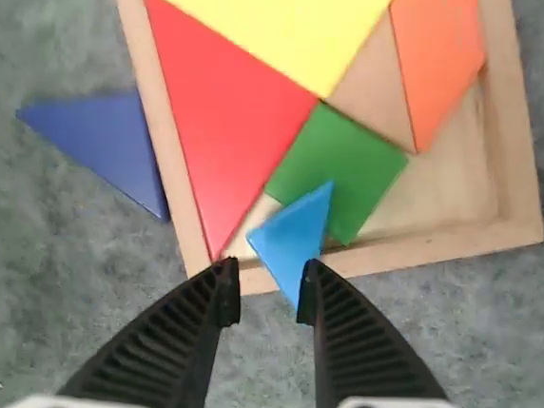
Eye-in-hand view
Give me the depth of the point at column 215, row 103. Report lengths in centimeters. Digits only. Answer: 15.1
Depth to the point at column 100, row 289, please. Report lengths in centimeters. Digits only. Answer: 18.0
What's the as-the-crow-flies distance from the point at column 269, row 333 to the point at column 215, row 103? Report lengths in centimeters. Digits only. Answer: 9.2
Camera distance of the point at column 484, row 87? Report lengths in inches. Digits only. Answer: 5.7
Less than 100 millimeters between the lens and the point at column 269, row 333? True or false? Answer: False.
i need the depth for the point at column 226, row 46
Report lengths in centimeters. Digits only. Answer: 14.8
